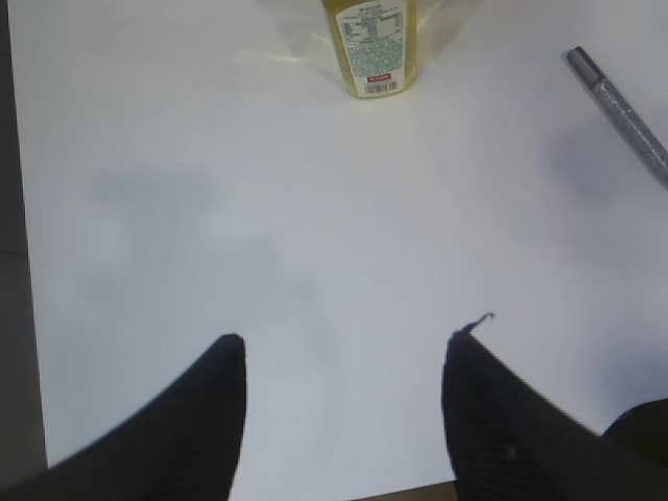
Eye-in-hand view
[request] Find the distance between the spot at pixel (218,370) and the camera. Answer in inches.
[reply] It's 4 inches away.
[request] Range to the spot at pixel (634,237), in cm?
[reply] The depth is 38 centimetres.
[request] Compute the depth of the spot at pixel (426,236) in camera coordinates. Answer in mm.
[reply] Roughly 398 millimetres.
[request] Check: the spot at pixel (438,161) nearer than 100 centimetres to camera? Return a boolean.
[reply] True
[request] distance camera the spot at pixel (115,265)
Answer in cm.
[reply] Roughly 43 centimetres.
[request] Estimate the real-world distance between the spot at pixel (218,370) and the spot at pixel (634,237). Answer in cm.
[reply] About 37 centimetres apart.
